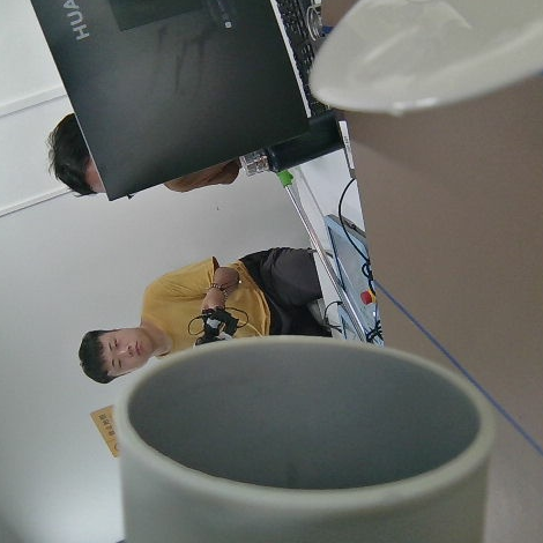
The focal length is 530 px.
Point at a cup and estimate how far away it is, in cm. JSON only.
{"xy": [267, 439], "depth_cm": 15.4}
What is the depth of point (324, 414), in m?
0.152
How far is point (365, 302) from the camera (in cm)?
115.4
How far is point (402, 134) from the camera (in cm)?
60.5
